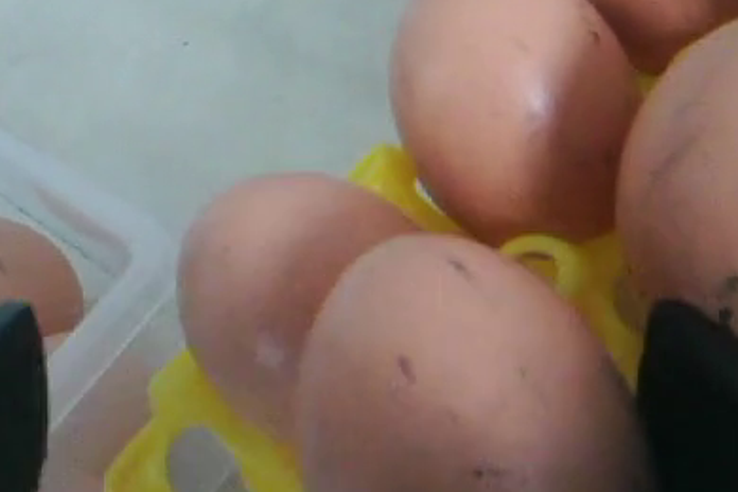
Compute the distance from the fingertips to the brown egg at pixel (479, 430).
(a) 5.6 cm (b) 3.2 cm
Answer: b
